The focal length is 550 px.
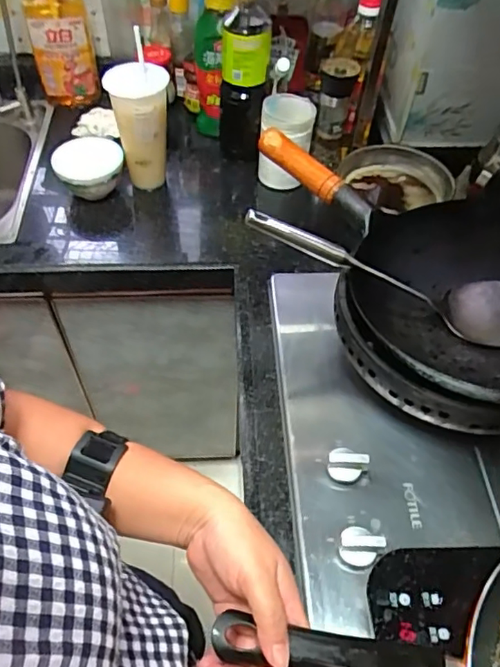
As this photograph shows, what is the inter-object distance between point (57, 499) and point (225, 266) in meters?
0.584

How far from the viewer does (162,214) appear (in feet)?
2.908

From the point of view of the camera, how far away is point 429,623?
17.19 inches

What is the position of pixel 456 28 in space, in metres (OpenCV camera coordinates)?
(0.295, -0.438, 0.818)

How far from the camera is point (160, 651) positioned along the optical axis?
33.7 cm

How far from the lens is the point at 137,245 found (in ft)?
2.793

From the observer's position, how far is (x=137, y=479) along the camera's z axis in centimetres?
40.7

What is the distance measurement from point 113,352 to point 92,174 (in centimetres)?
33.7

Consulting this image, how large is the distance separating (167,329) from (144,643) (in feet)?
2.215

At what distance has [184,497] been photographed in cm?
40.0

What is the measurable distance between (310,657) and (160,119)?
29.10 inches

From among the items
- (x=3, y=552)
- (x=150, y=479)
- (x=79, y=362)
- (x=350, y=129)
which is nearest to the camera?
(x=3, y=552)

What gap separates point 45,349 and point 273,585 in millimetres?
756

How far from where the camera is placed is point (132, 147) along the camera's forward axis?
0.862 meters

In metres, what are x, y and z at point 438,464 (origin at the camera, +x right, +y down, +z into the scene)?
(0.216, 0.152, 0.632)

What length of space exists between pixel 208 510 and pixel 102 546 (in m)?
0.126

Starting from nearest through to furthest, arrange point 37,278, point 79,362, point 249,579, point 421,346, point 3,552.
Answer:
point 3,552 → point 249,579 → point 421,346 → point 37,278 → point 79,362

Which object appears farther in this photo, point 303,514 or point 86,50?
point 86,50

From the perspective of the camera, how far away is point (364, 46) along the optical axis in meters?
0.851

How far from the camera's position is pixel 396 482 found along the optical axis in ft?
2.051

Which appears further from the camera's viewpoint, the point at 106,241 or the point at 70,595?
the point at 106,241

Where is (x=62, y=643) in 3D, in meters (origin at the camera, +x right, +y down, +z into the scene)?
(-0.080, 0.133, 0.225)
